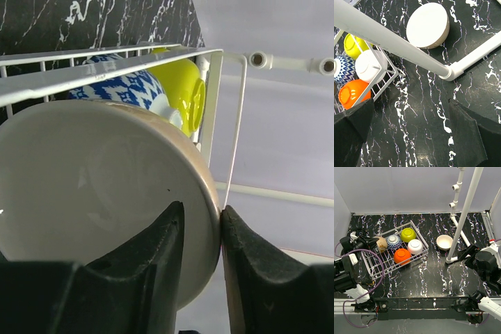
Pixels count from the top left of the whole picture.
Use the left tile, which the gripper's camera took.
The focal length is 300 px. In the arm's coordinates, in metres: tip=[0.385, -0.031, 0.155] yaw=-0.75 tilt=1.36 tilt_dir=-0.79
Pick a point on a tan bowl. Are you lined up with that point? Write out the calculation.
Tan bowl: pixel (89, 187)
Spot straight below the gripper: (60, 179)
Error right in the picture ≈ 0.004 m
Error up in the picture ≈ -0.010 m
Picture right, in the arm's axes = (cos(yaw), sin(yaw)) = (cos(-0.75), sin(-0.75)) = (0.732, -0.682)
Picture up, in the arm's axes = (-sin(yaw), cos(yaw)) = (0.682, 0.732)
Move = error right × picture right + error up × picture up = 0.004 × (0.732, -0.682) + (-0.010) × (0.682, 0.732) = (-0.004, -0.010) m
New position = tip + move = (0.385, -0.031) + (-0.004, -0.010) = (0.381, -0.041) m
Length of the move = √((-0.004)² + (-0.010)²) = 0.011 m
Lined up (within 0.02 m)? 0.011 < 0.02, so yes
